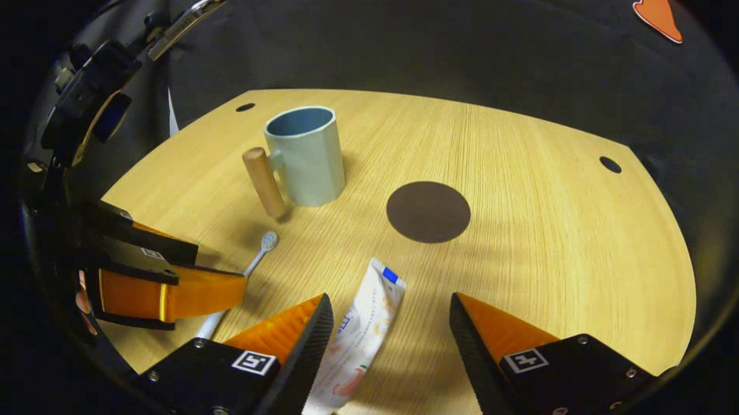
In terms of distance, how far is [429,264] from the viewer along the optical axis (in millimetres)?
219

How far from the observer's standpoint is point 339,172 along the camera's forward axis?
0.891 ft

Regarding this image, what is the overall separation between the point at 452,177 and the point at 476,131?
5.97 inches

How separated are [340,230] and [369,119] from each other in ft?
0.89

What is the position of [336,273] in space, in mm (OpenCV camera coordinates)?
(-31, 68, 219)

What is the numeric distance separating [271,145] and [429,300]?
214 mm

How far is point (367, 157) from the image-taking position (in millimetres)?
343

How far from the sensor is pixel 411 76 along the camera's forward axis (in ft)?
1.51

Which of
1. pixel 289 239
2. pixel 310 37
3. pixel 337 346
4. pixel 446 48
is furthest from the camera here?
pixel 310 37

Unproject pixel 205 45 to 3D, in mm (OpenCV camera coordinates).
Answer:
(-491, -511, 448)

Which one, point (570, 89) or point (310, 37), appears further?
point (310, 37)

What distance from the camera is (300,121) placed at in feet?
0.86

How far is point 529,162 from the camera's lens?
31.6 centimetres

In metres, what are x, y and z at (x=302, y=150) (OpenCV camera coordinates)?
(-0.063, -0.059, 0.222)

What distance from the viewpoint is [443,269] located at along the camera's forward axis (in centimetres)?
21.4

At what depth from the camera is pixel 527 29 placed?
0.26m

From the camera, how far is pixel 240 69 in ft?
1.84

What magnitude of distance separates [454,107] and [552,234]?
35.6 centimetres

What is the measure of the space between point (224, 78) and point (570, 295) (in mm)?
905

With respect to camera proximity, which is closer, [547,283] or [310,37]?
[547,283]

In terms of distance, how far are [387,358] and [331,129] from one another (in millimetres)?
232

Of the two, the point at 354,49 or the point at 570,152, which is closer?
the point at 570,152

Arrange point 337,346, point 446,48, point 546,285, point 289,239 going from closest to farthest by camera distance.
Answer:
1. point 337,346
2. point 546,285
3. point 289,239
4. point 446,48
